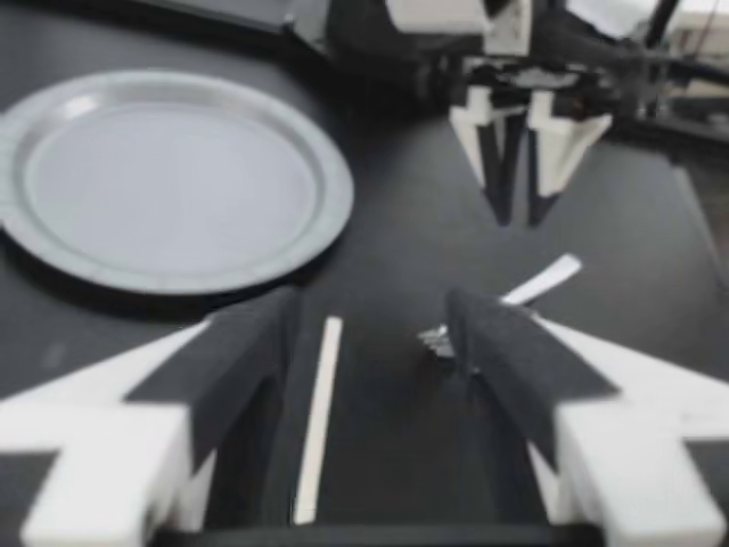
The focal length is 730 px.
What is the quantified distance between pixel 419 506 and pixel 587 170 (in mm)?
398

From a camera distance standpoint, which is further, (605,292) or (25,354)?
(605,292)

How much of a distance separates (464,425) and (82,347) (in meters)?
0.229

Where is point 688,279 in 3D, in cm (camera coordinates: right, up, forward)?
(24.5, -0.8, 59.0)

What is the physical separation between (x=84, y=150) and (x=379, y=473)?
33.1cm

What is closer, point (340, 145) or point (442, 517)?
point (442, 517)

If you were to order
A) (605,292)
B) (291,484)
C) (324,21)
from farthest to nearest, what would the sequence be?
(324,21), (605,292), (291,484)

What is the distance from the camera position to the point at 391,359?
0.463 m

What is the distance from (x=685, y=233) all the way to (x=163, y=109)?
0.461 meters

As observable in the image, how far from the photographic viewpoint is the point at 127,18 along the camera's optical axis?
0.704 metres

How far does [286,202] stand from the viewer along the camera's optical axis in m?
0.553

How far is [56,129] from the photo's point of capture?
55.3 cm

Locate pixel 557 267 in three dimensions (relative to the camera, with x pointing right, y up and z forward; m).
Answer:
(0.132, 0.002, 0.562)

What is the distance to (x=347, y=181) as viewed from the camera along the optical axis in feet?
1.879

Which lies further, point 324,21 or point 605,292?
point 324,21

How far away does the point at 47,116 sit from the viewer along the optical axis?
54.9 centimetres

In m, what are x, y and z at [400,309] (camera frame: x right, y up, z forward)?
(0.009, -0.027, 0.498)

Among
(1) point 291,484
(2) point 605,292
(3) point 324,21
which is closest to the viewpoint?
(1) point 291,484

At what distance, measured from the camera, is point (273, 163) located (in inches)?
23.00

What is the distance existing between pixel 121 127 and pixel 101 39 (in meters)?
0.148

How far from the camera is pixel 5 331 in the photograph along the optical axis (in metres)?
0.417

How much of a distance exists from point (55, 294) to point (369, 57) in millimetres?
382

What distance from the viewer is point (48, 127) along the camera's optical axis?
548 millimetres
